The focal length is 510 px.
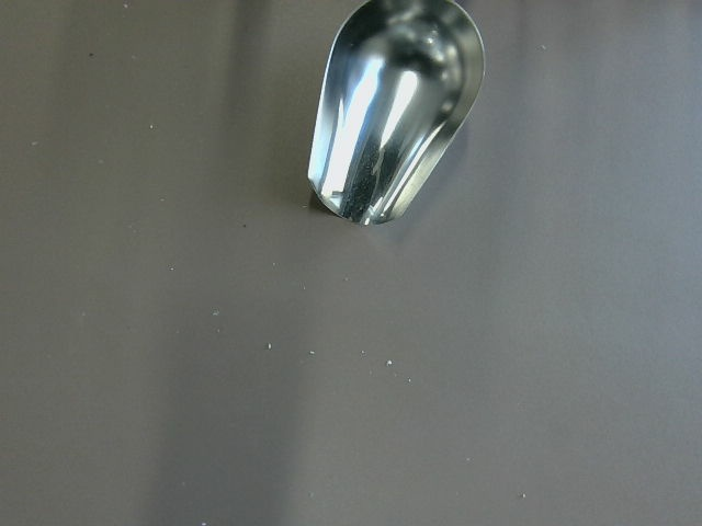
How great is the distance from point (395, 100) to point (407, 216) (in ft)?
0.252

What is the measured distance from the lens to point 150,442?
0.335 meters

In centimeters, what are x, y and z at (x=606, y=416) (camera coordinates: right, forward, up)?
(16.6, 33.2, -10.2)

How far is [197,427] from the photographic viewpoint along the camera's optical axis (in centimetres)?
33.6

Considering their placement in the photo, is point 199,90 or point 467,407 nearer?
point 467,407

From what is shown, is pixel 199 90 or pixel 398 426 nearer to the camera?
pixel 398 426

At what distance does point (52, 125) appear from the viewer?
35.5cm

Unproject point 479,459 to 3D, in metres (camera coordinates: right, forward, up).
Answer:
(0.083, 0.331, -0.130)

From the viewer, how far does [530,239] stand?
342 millimetres

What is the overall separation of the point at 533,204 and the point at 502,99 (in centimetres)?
7.6

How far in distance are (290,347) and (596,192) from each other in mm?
232

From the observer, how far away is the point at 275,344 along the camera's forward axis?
339 mm

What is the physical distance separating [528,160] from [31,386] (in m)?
0.369

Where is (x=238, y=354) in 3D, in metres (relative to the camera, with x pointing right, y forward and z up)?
(-0.076, 0.339, -0.062)

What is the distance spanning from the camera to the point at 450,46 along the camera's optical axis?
1.066 feet

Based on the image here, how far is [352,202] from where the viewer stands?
0.336 metres

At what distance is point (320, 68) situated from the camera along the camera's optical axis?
35.6 centimetres

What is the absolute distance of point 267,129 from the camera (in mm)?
352

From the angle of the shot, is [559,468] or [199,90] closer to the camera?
[559,468]

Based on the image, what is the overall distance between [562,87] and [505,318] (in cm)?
16.5

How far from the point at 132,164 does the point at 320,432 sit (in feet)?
0.734
